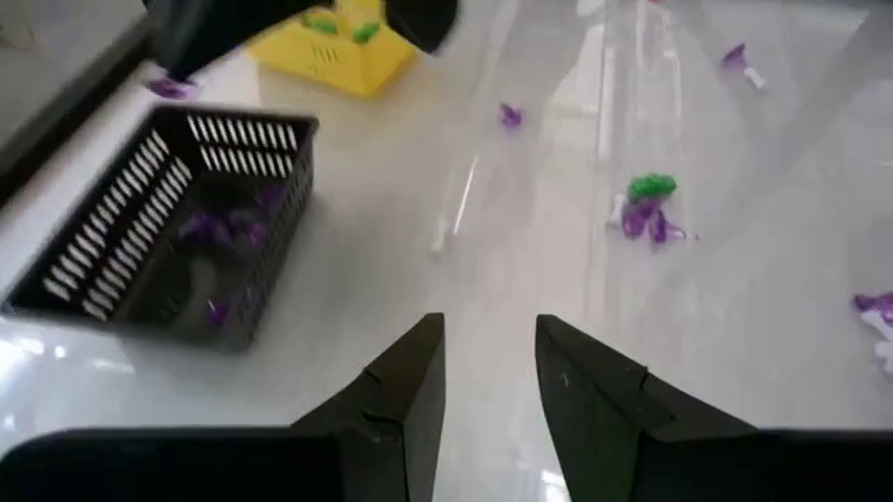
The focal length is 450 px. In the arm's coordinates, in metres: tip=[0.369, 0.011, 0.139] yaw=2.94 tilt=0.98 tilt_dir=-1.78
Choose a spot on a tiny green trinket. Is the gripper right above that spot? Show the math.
Tiny green trinket: pixel (652, 186)
Spot straight below the gripper: (469, 460)
Gap right in the image ≈ 0.126 m
Gap up in the image ≈ 0.169 m
Image right, in the arm's axes = (cos(yaw), sin(yaw)) = (cos(2.94), sin(2.94)) = (-0.980, 0.200)
Image up, in the arm's axes = (-sin(yaw), cos(yaw)) = (-0.200, -0.980)
Move = gap right × image right + gap up × image up = 0.126 × (-0.980, 0.200) + 0.169 × (-0.200, -0.980) = (-0.157, -0.140) m
New position = tip + move = (0.369, 0.011) + (-0.157, -0.140) = (0.212, -0.129) m
Length of the move = √((-0.157)² + (-0.140)²) = 0.210 m
Lined up (within 0.02 m)? 0.210 ≥ 0.02, so no
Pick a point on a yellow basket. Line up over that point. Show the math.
Yellow basket: pixel (321, 56)
Spot straight below the gripper: (469, 460)
Gap right in the image ≈ -0.112 m
Gap up in the image ≈ 0.281 m
Image right, in the arm's axes = (cos(yaw), sin(yaw)) = (cos(2.94), sin(2.94)) = (-0.980, 0.200)
Image up, in the arm's axes = (-sin(yaw), cos(yaw)) = (-0.200, -0.980)
Move = gap right × image right + gap up × image up = -0.112 × (-0.980, 0.200) + 0.281 × (-0.200, -0.980) = (0.054, -0.298) m
New position = tip + move = (0.369, 0.011) + (0.054, -0.298) = (0.423, -0.287) m
Length of the move = √(0.054² + (-0.298)²) = 0.303 m
Already lined up (within 0.02 m)? 0.303 ≥ 0.02, so no
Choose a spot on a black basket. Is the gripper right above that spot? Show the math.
Black basket: pixel (156, 265)
Spot straight below the gripper: (469, 460)
Gap right in the image ≈ -0.194 m
Gap up in the image ≈ 0.110 m
Image right, in the arm's axes = (cos(yaw), sin(yaw)) = (cos(2.94), sin(2.94)) = (-0.980, 0.200)
Image up, in the arm's axes = (-sin(yaw), cos(yaw)) = (-0.200, -0.980)
Move = gap right × image right + gap up × image up = -0.194 × (-0.980, 0.200) + 0.110 × (-0.200, -0.980) = (0.168, -0.147) m
New position = tip + move = (0.369, 0.011) + (0.168, -0.147) = (0.537, -0.136) m
Length of the move = √(0.168² + (-0.147)²) = 0.223 m
Lined up (within 0.02 m)? 0.223 ≥ 0.02, so no
